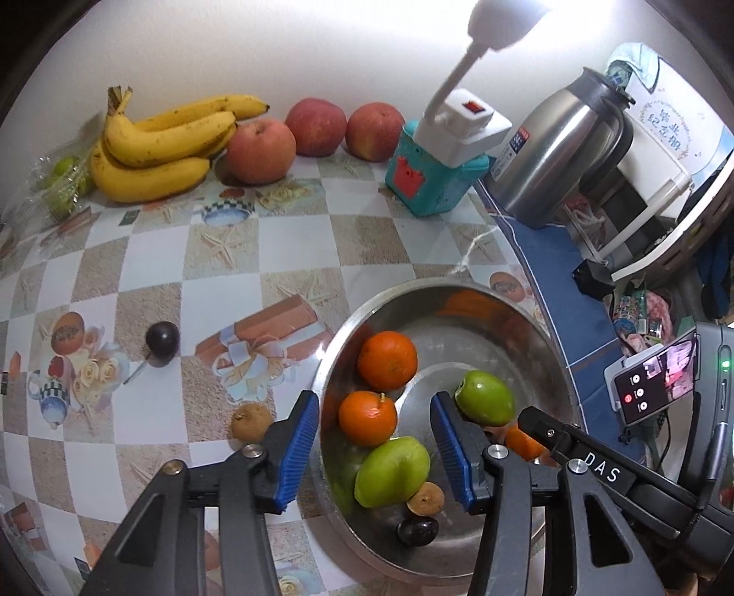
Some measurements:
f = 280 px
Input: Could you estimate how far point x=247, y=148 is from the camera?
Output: 20.7 centimeters.
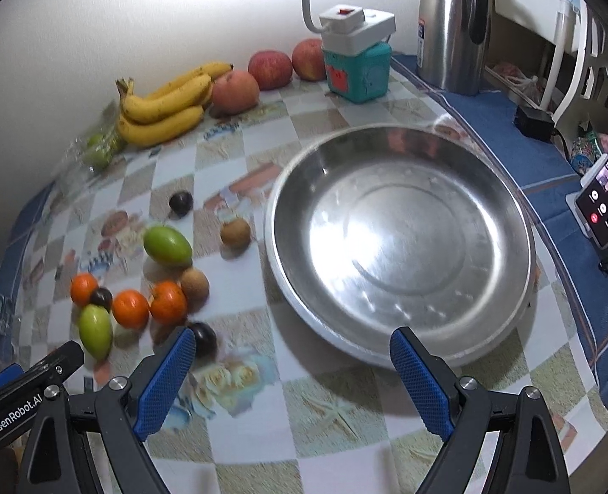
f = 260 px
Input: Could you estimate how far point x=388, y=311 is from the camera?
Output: 18.7 centimeters.
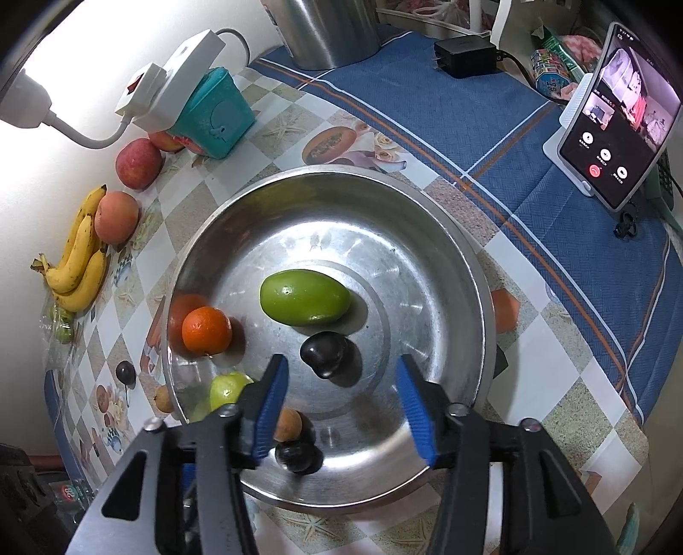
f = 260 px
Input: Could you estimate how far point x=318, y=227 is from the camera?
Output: 19.2 centimeters.
